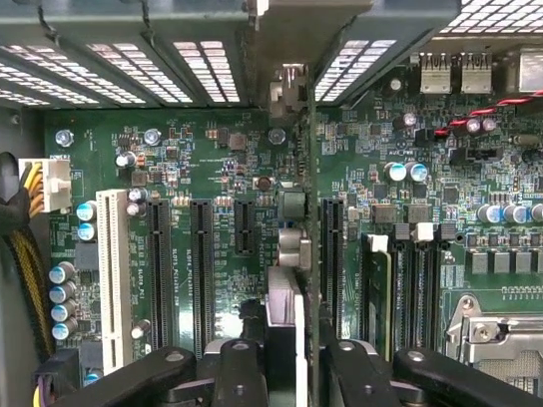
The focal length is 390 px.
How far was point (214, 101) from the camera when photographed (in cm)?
16.8

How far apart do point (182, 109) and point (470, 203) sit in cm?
14.4

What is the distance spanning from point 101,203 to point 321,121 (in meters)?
0.107

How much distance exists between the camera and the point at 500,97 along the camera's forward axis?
171mm

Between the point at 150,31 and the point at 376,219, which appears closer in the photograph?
the point at 150,31

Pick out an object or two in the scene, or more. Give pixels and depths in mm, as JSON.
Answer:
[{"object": "green motherboard", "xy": [245, 171], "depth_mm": 186}]

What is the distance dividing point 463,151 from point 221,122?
0.363 feet

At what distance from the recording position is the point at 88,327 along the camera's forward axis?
0.189m

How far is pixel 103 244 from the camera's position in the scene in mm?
174

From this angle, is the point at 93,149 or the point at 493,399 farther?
the point at 93,149

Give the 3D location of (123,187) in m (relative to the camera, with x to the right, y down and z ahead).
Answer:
(-0.070, -0.008, 0.185)

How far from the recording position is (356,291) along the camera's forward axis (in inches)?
7.51

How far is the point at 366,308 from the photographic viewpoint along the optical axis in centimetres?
18.9

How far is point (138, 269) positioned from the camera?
0.609ft

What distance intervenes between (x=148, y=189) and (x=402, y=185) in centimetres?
12.1

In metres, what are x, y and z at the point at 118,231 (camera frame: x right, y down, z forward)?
(-0.069, 0.013, 0.175)

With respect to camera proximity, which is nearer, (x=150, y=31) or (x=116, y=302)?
(x=150, y=31)

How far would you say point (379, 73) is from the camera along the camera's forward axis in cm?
12.3
